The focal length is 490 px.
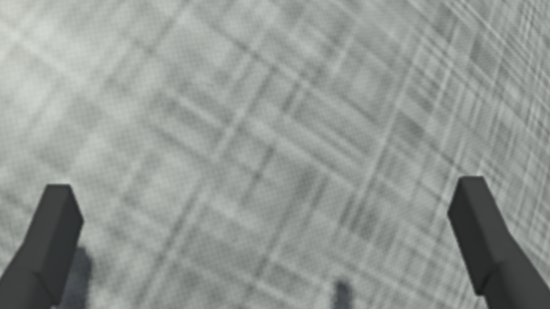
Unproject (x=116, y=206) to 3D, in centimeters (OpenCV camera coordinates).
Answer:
(-4.8, 1.6, 14.3)

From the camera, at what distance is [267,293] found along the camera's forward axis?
0.527 feet

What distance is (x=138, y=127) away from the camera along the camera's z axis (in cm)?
15.0

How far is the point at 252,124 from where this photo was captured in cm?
16.7

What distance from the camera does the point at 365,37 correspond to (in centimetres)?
19.3

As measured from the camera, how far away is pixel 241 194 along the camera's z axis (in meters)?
0.16

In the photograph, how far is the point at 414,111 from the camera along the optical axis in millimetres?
199

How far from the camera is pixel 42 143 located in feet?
0.45

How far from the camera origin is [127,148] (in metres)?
0.15

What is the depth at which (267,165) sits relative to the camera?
0.548 ft
